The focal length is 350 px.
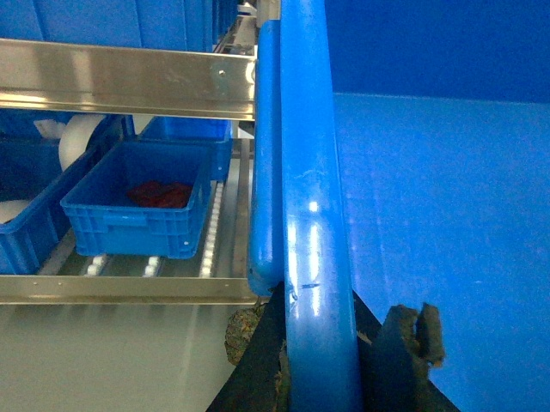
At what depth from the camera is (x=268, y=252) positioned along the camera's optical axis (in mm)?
85

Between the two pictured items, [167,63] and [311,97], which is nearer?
[311,97]

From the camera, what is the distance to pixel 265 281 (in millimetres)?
87

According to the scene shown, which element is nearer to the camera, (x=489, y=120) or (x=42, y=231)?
(x=489, y=120)

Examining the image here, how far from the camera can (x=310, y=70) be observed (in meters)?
0.105

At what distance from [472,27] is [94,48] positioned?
19.08 inches

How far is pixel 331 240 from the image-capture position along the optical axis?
8.1 centimetres

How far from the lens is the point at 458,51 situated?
0.257 metres

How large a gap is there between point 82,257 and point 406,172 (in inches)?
37.49

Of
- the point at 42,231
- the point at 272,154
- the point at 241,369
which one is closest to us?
the point at 241,369

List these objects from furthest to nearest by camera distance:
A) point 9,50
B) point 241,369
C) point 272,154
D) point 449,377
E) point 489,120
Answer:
1. point 9,50
2. point 489,120
3. point 449,377
4. point 272,154
5. point 241,369

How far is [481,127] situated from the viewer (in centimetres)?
30.1

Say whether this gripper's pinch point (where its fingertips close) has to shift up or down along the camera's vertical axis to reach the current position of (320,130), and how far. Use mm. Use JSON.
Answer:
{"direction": "up", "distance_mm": 45}

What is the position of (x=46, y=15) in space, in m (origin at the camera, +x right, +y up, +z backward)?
(-0.322, 0.271, -0.468)

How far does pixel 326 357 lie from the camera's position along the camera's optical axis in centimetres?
6.7

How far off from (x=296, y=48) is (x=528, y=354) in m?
0.235

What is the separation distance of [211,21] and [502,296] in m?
0.521

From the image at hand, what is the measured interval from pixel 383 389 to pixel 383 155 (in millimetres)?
232

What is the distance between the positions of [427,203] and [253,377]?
0.786ft

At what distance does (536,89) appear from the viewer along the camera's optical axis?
11.31 inches

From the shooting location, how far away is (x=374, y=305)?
22.0cm

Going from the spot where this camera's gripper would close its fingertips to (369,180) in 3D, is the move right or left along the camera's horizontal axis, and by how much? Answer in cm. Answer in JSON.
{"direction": "right", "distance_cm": 5.6}

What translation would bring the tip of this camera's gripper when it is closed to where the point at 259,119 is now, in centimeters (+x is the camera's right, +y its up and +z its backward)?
(-1.6, 5.0, -0.2)

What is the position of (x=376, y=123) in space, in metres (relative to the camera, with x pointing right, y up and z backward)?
(0.076, 0.074, -0.283)

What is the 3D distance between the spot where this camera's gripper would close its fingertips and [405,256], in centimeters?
16.7

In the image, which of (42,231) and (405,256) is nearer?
(405,256)

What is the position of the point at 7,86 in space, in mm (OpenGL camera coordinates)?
(-412, 190, -512)
